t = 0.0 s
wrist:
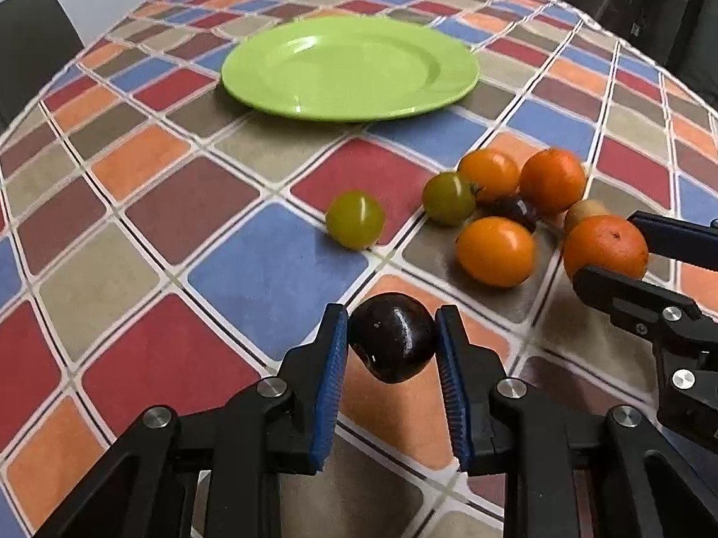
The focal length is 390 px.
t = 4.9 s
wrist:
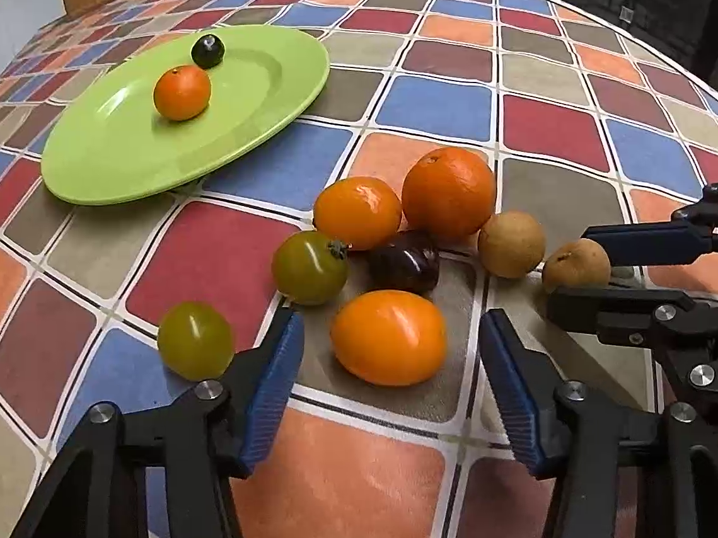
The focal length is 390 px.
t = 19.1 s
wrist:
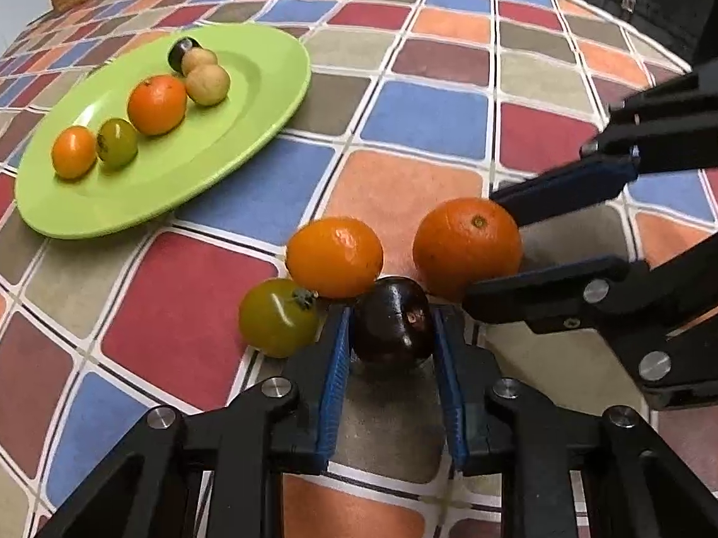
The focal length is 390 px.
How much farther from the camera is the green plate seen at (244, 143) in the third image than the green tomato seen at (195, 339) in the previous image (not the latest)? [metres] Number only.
0.064
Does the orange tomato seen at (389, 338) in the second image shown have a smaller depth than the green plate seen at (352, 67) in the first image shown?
yep
